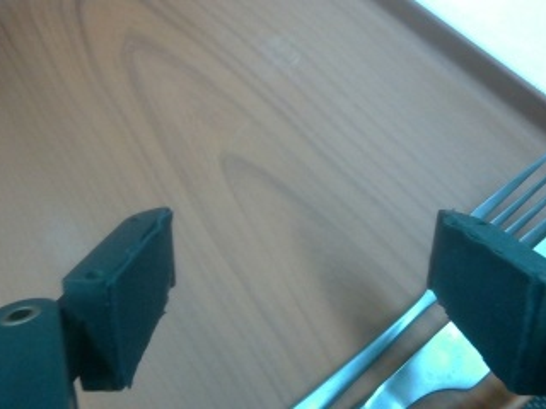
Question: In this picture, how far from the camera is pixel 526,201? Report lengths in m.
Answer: Roughly 0.151 meters from the viewpoint.

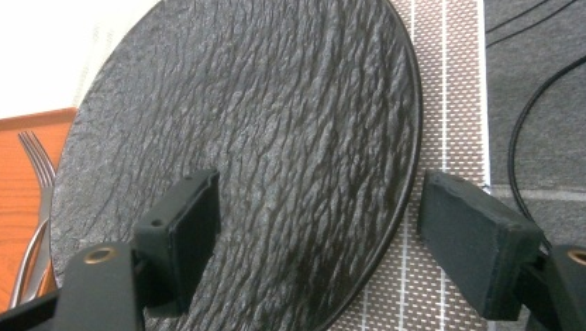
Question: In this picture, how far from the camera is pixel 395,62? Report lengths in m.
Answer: Roughly 0.110 meters from the viewpoint.

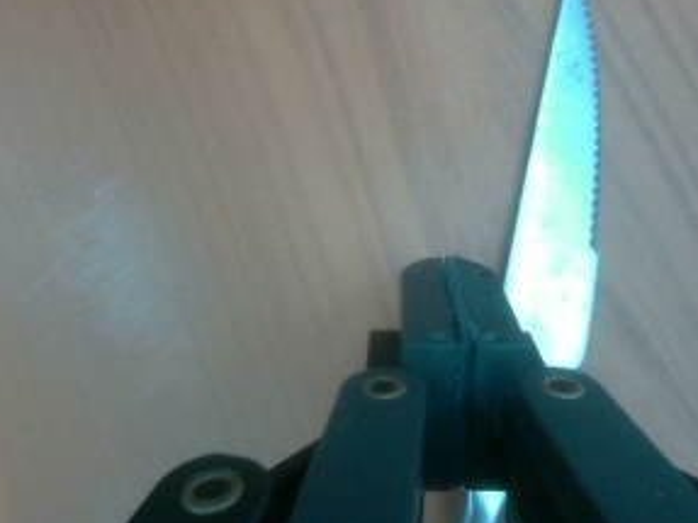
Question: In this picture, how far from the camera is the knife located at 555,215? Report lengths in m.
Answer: Roughly 0.121 meters from the viewpoint.

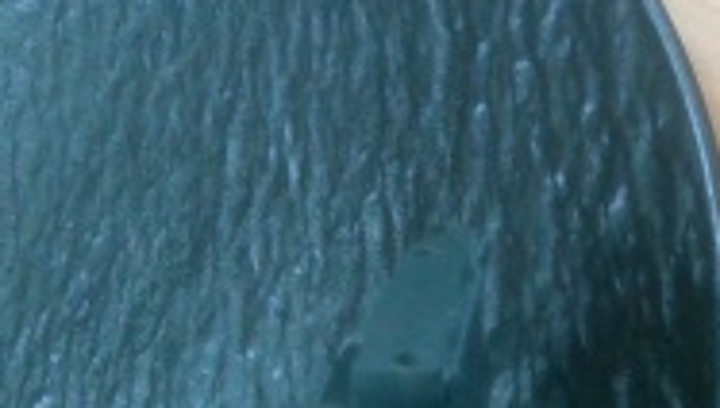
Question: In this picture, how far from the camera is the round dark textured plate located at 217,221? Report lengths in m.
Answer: Roughly 0.155 meters from the viewpoint.

